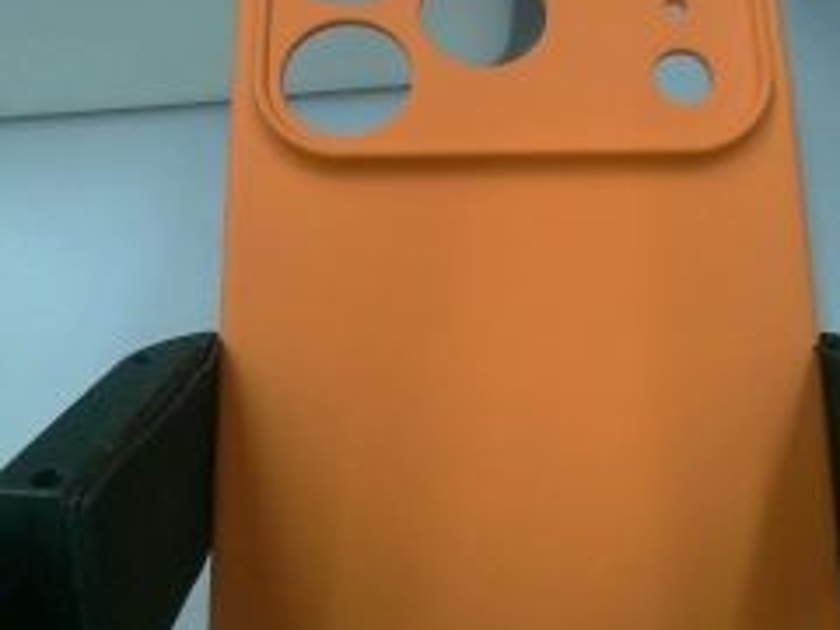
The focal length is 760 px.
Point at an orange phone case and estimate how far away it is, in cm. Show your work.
Pixel: (530, 572)
Edges: (225, 332), (813, 332)
Span in pixels = 813 - 225 = 588 px
Actual span ≈ 6.7 cm
Depth = focal length · actual span / span in pixels = 760 · 6.7 / 588 = 8.7 cm
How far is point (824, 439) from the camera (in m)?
0.08
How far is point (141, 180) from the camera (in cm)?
27.9
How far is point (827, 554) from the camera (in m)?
0.08
